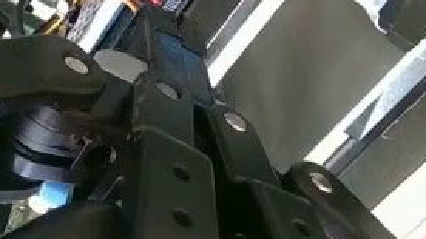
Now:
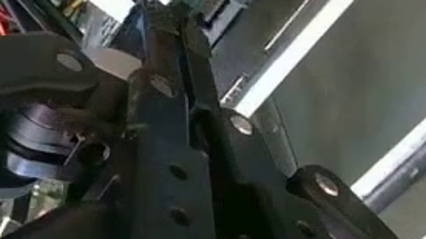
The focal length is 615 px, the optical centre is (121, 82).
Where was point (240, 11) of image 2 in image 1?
hidden
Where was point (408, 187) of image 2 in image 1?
hidden
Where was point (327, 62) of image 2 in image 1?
[274, 90]
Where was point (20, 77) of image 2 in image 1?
on the gripper
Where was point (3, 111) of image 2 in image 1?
on the gripper
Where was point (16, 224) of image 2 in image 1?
out of view
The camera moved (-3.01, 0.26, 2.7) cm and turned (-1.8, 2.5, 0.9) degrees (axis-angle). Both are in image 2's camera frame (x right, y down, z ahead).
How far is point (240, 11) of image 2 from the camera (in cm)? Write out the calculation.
Match in image 1: hidden, so can't triangulate
Depth by eye ≈ 16.6 cm
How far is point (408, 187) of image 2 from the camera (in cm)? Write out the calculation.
Match in image 1: hidden, so can't triangulate
Depth by eye ≈ 17.3 cm
